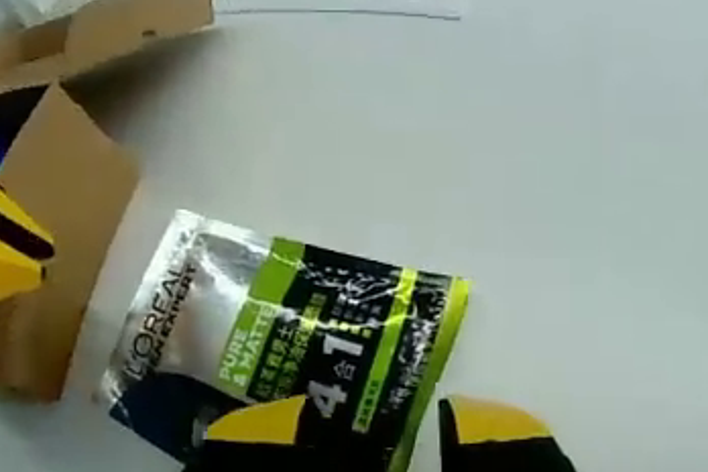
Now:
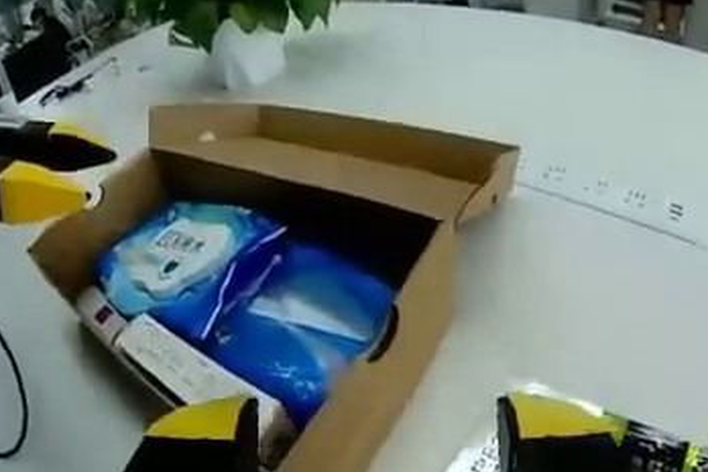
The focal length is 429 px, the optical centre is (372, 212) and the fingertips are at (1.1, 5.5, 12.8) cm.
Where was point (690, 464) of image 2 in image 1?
[404, 302]
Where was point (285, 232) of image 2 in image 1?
out of view
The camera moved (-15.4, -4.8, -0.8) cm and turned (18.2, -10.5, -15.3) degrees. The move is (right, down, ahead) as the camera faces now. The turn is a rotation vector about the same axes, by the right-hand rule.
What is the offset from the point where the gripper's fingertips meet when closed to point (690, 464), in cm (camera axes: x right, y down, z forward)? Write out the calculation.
Same point in image 1: (404, 302)
Lens distortion: too large to triangulate
Depth by eye ≈ 16.0 cm
Right of the camera ≈ 18.0 cm
Down from the camera ≈ 14.3 cm
Offset = (right, down, depth) - fingertips = (18.0, 14.3, 16.0) - (1.1, 5.5, 12.8) = (16.9, 8.8, 3.2) cm
Between the fingers? no
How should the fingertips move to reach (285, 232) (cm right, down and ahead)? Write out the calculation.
Same point in image 1: out of view, so can't triangulate
Depth by eye ≈ 28.1 cm
Right of the camera = (x - centre x) × depth / focal length = (285 - 372) × 28.1 / 429 = -5.7 cm
Down from the camera = (y - centre y) × depth / focal length = (232 - 212) × 28.1 / 429 = 1.3 cm
Offset = (right, down, depth) - fingertips = (-5.7, 1.3, 28.1) - (1.1, 5.5, 12.8) = (-6.8, -4.2, 15.3) cm
Between the fingers? no
